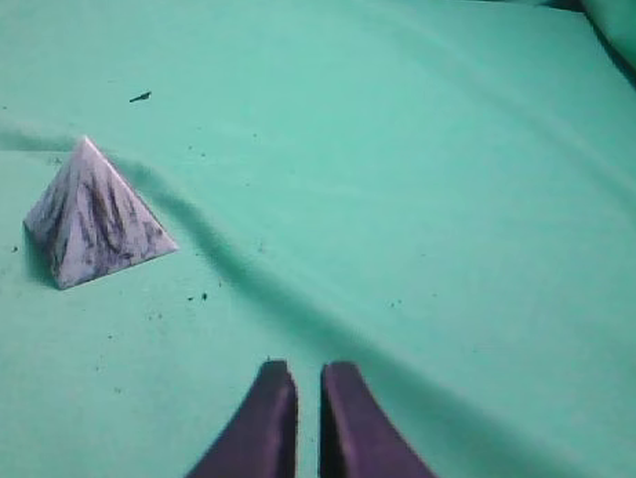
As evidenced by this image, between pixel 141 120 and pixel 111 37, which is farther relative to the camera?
pixel 111 37

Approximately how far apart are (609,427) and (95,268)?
0.230 m

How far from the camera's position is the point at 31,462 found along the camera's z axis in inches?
9.70

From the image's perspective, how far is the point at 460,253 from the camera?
343 mm

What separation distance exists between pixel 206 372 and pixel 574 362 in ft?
0.509

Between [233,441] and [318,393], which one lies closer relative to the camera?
[233,441]

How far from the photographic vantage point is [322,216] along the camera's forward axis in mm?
361

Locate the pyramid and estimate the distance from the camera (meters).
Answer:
(93, 216), 0.317 meters

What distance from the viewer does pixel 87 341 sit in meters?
0.288

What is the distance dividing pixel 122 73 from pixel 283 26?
0.144 meters

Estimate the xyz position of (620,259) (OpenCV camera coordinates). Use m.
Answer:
(0.152, 0.010, 0.345)

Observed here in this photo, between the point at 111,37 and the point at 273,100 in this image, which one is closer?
the point at 273,100

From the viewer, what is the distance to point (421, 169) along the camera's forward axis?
1.310 feet

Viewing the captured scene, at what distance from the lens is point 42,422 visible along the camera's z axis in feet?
0.849

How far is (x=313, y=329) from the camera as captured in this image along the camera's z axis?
0.986 ft

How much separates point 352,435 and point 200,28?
49.5cm

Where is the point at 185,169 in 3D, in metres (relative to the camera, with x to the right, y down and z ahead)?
(-0.076, -0.040, 0.388)

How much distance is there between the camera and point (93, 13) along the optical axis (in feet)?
1.789
